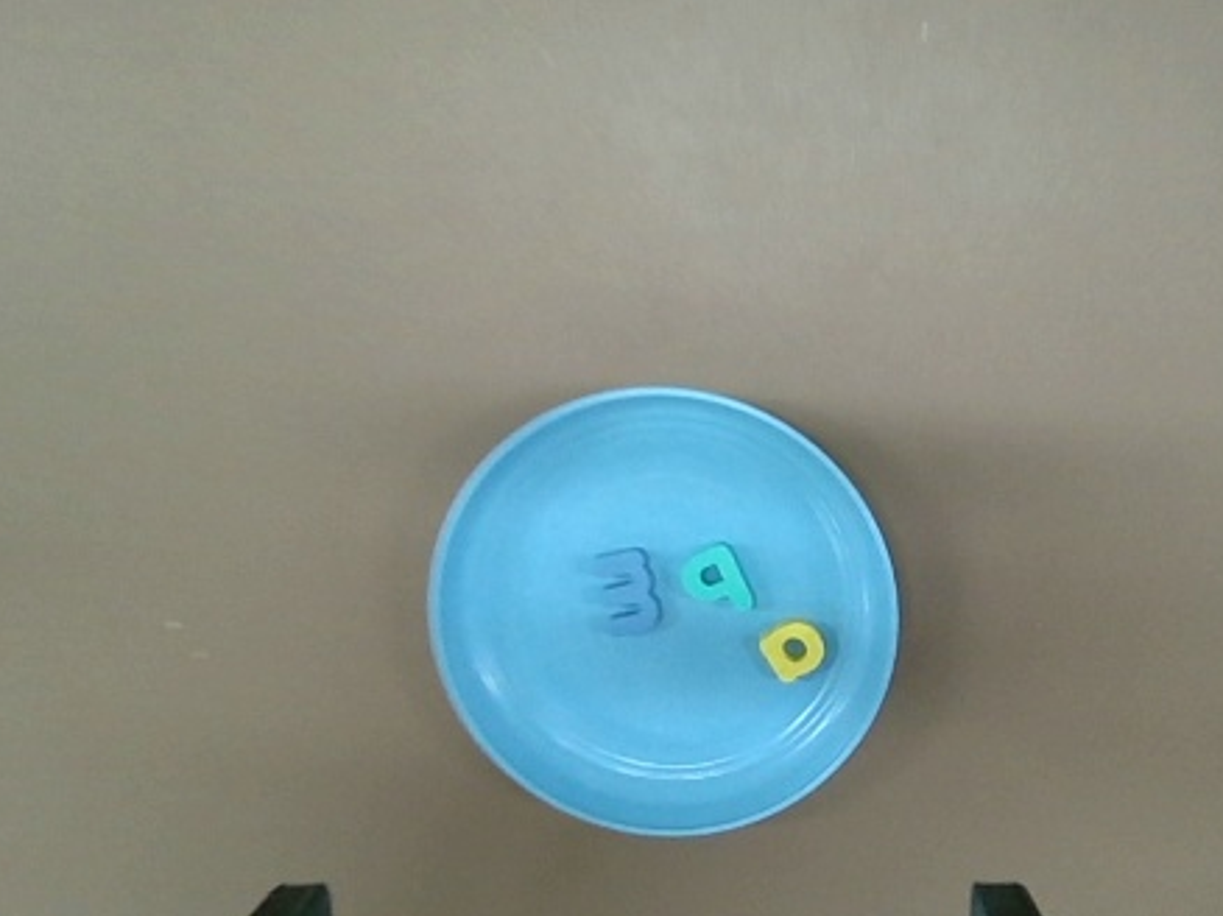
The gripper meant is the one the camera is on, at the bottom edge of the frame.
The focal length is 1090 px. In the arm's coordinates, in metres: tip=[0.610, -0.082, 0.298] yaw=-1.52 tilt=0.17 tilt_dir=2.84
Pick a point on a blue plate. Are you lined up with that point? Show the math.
Blue plate: pixel (668, 615)
Spot straight below the gripper: (740, 473)
Gap right in the picture ≈ -0.031 m
Gap up in the picture ≈ -0.062 m
Picture right, in the arm's axes = (cos(yaw), sin(yaw)) = (cos(-1.52), sin(-1.52)) = (0.051, -0.999)
Picture up, in the arm's axes = (-sin(yaw), cos(yaw)) = (0.999, 0.051)
Move = gap right × picture right + gap up × picture up = -0.031 × (0.051, -0.999) + (-0.062) × (0.999, 0.051) = (-0.064, 0.028) m
New position = tip + move = (0.610, -0.082) + (-0.064, 0.028) = (0.546, -0.054) m
Distance to move = √((-0.064)² + 0.028²) = 0.070 m
Lined up (within 0.02 m)? 0.070 ≥ 0.02, so no
